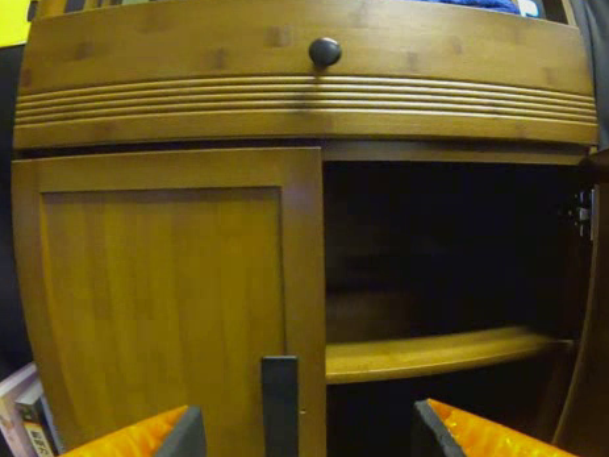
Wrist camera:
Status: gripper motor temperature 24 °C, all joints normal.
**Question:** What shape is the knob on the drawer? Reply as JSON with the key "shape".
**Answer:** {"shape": "round"}

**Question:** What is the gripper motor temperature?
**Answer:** 24 °C

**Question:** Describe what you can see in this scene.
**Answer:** A wooden cabinet fills most of the view, with a drawer across the top and two doors below. The left door is closed, while the right one is open, showing a shelf and a dark interior. Some books stand at the lower left, and the gripper's orange-tipped fingers show at the bottom.

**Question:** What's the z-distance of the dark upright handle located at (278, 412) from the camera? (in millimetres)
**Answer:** 331 millimeters

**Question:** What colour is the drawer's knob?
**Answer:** The drawer's knob is black.

